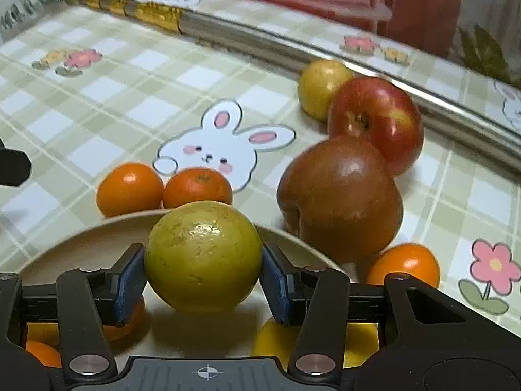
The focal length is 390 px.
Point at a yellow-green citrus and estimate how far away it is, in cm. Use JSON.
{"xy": [204, 255], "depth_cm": 12.0}
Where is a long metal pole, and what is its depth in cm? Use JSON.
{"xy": [453, 111], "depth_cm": 26.2}
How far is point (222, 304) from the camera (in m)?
0.12
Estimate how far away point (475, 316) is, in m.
0.06
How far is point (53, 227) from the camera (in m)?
0.25
